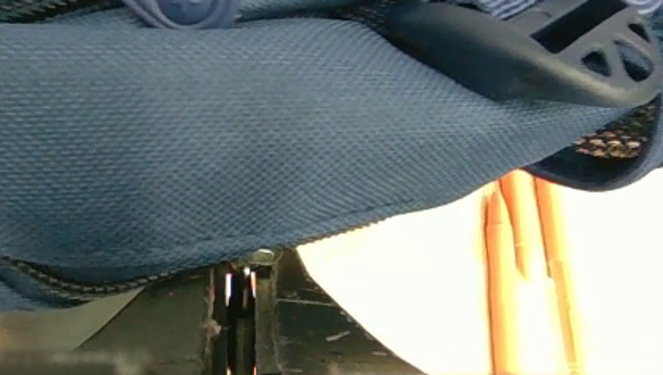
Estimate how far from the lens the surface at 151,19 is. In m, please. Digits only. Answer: 0.092
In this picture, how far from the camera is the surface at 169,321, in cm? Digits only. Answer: 8.7
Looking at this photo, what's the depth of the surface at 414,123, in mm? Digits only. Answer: 101
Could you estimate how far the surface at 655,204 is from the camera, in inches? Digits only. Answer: 15.6
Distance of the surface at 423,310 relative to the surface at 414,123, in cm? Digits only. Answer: 20.7
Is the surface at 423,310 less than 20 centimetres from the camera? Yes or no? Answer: No
